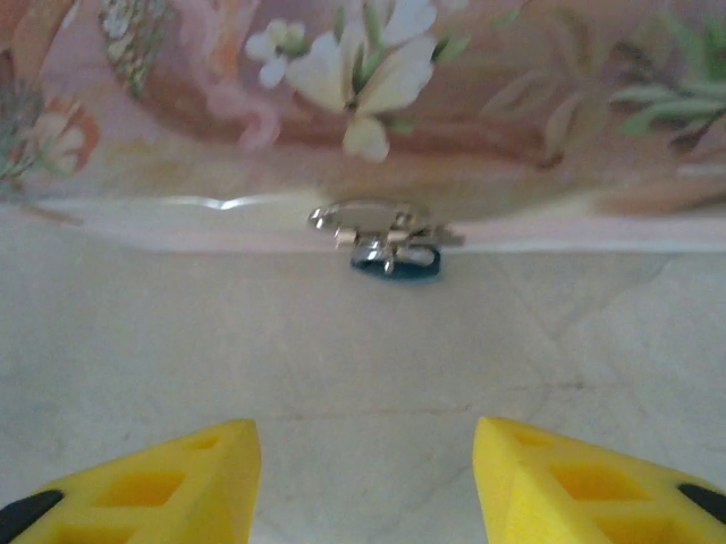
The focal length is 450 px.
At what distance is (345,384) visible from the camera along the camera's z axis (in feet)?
0.526

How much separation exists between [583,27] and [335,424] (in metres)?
0.137

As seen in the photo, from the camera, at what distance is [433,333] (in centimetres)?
15.4

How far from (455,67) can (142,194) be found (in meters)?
0.063

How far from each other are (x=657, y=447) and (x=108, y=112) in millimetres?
172

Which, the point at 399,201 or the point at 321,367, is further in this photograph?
the point at 321,367

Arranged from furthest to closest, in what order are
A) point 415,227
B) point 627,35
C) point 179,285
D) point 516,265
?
point 179,285, point 516,265, point 415,227, point 627,35

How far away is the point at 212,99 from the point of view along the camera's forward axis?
0.283ft

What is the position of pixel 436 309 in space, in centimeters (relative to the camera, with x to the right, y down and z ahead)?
(2.7, 1.3, 15.5)

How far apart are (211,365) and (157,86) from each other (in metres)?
0.114

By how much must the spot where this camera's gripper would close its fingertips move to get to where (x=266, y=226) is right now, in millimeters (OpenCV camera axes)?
(-21, -45, 1)

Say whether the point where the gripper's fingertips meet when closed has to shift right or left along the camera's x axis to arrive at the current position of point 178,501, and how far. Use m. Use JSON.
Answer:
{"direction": "left", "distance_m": 0.026}

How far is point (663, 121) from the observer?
0.066m

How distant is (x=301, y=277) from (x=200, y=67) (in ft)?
0.301

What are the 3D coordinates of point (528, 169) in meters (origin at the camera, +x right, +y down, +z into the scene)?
(0.027, -0.016, 0.070)

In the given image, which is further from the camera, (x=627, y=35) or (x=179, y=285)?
(x=179, y=285)

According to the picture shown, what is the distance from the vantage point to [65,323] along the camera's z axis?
19.4 centimetres

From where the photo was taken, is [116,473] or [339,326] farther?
[339,326]

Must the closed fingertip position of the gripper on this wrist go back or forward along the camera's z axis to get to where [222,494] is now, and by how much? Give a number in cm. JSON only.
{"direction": "back", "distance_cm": 2.0}

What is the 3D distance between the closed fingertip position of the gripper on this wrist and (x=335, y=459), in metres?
0.074

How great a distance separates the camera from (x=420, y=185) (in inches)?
2.96

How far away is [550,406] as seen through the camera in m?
0.143

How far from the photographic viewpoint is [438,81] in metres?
0.075

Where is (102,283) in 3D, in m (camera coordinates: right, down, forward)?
(-0.110, 0.004, 0.191)

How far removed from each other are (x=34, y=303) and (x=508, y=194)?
0.215m

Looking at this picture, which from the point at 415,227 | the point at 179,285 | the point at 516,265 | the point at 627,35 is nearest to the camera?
the point at 627,35

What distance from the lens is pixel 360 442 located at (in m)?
0.157
